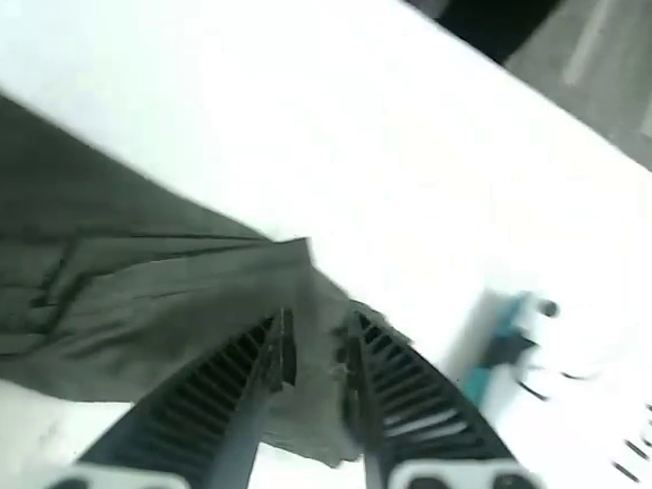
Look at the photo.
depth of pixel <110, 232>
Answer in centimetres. 26 centimetres.
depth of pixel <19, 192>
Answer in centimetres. 25 centimetres.
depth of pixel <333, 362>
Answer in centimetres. 27 centimetres.
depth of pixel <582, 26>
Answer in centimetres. 137 centimetres.
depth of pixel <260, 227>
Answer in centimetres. 28 centimetres.
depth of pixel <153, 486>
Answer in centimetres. 7 centimetres.
